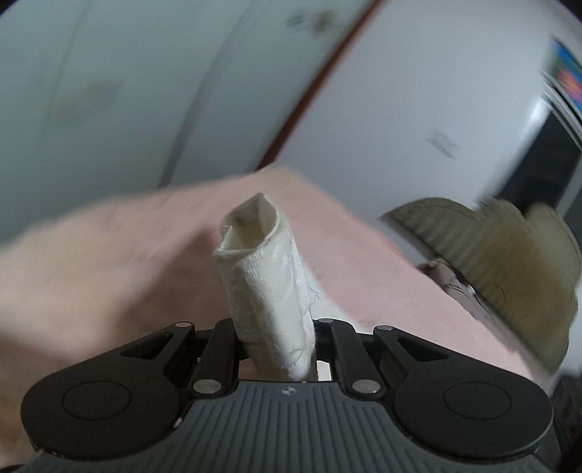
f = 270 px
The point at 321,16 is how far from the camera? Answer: 0.84 m
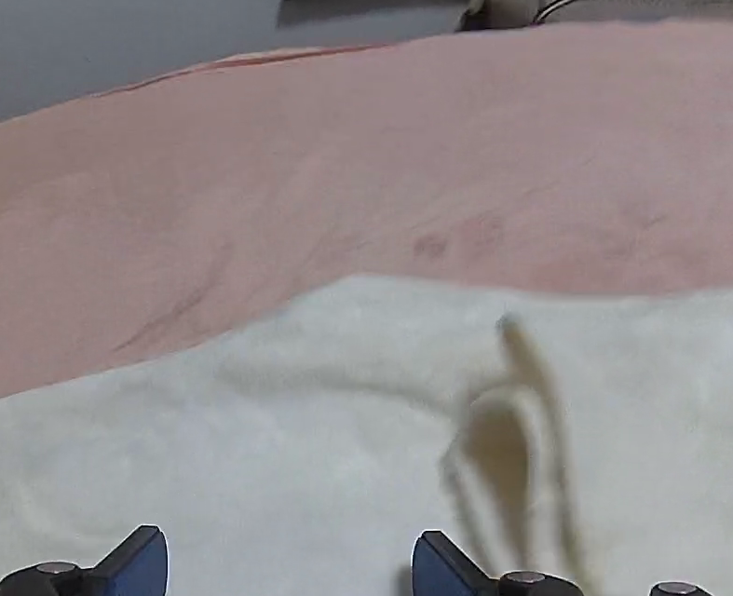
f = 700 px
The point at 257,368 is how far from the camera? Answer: 0.22 m
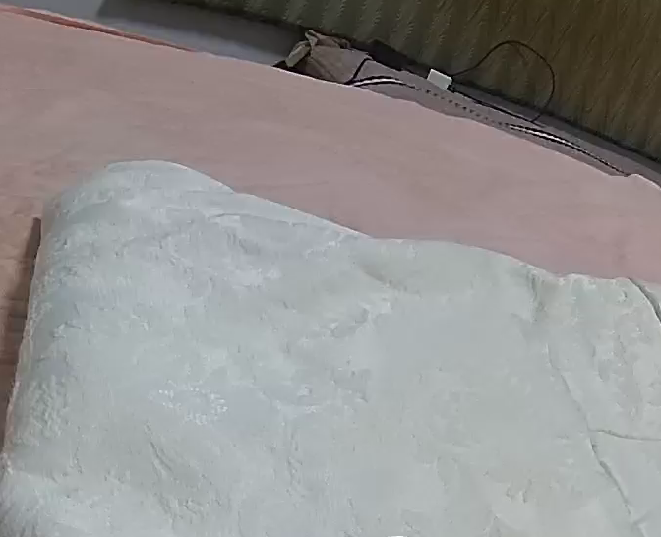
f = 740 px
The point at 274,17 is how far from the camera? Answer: 1.39 m
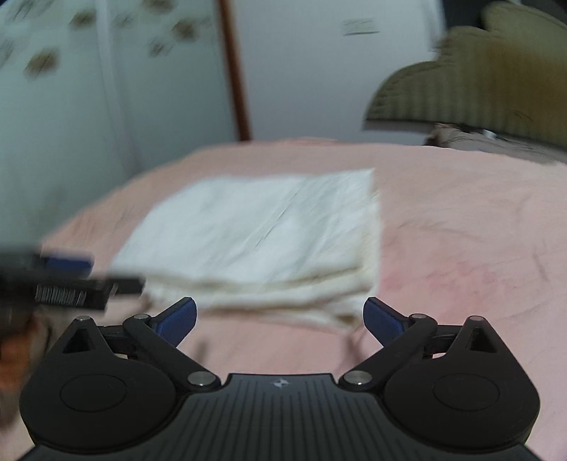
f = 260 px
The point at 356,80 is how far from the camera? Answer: 1.16 m
